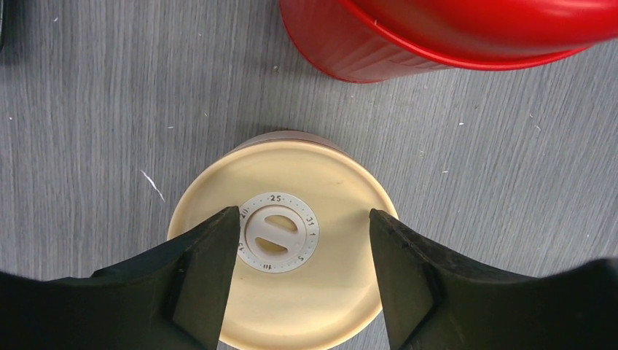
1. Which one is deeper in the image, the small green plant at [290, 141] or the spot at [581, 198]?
I can't spot any small green plant.
